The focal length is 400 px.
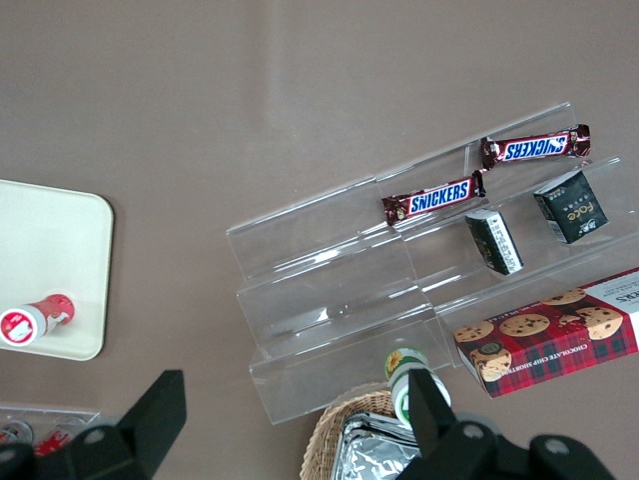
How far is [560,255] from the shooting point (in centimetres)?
56.7

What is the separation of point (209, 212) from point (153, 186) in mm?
88

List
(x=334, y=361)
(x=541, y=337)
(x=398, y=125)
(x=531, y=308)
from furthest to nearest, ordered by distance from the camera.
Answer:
(x=398, y=125) → (x=334, y=361) → (x=531, y=308) → (x=541, y=337)

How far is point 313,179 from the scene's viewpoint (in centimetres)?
57.4

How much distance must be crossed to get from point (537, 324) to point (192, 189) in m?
0.473

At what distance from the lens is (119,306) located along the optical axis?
0.600 metres

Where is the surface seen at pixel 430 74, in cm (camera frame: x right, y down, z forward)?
(14.7, -22.8, 55.7)

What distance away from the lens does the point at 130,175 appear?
576 mm

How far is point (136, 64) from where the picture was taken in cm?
55.6

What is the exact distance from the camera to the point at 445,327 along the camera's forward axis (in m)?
0.464

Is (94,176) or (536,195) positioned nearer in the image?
(536,195)

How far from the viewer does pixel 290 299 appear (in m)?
0.577

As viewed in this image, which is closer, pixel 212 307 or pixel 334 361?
pixel 334 361

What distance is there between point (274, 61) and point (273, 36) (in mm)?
33

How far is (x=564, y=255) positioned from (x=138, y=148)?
62.4 cm

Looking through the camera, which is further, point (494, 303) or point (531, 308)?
point (494, 303)

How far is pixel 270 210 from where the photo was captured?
57.8 cm

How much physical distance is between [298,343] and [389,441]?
178 mm

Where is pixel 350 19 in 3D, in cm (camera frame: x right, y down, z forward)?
(3.5, -29.9, 54.7)

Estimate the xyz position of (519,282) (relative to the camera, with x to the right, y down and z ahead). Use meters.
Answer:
(0.252, 0.059, 0.517)

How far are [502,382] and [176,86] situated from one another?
0.547 metres

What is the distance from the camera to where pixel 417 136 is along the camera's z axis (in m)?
0.567

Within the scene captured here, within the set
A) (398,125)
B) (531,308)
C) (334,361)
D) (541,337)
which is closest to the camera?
(541,337)
